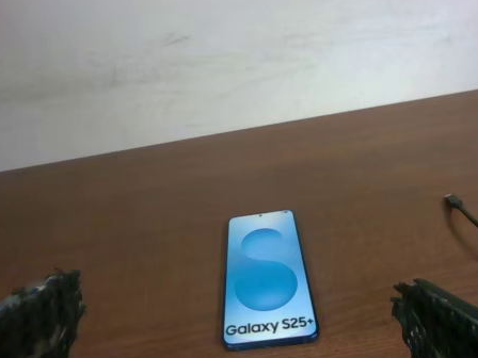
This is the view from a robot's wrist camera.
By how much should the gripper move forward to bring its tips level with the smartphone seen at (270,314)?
around 13.0 cm
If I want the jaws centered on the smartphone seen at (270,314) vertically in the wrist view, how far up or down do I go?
down 15.5 cm
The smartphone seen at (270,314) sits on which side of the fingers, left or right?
right
